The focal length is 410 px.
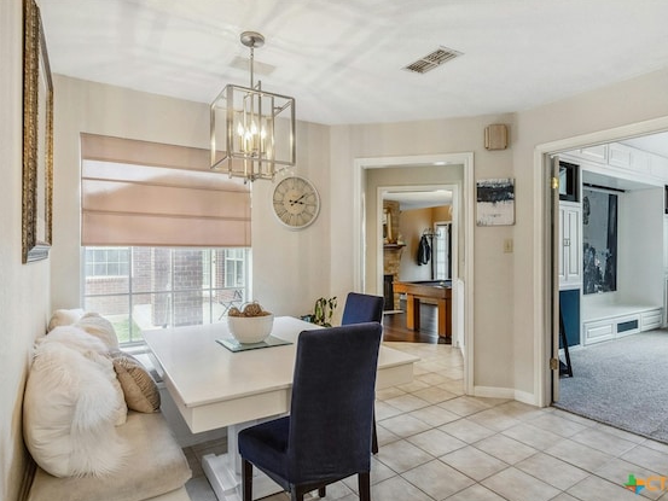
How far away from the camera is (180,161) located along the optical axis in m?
3.34

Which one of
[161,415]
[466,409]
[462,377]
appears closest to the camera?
[161,415]

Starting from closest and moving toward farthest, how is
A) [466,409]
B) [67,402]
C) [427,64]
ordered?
[67,402] → [427,64] → [466,409]

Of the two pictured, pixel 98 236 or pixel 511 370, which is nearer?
pixel 98 236

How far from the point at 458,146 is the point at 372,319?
196cm

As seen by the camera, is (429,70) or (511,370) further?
(511,370)

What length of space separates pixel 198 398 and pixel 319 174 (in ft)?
9.19

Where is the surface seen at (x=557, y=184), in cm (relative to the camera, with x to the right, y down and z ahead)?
(193, -57, 350)

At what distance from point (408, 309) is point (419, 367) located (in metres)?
2.22

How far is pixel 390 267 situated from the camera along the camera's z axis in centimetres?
942

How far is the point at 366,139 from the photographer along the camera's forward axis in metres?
4.00

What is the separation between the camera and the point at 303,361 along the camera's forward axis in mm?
1614

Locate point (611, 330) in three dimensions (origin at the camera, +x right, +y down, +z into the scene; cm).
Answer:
(383, 110, 556)

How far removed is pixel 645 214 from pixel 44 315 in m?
7.73

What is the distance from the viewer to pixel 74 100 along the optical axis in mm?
2955

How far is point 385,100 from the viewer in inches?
133

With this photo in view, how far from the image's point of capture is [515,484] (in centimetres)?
231

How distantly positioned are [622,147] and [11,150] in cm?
612

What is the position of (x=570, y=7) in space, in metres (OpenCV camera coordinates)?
(1.21, -1.24, 2.07)

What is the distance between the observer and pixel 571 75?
2845 mm

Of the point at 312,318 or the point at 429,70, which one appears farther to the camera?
the point at 312,318

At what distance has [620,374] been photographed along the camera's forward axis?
13.7ft

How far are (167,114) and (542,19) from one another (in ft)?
8.86
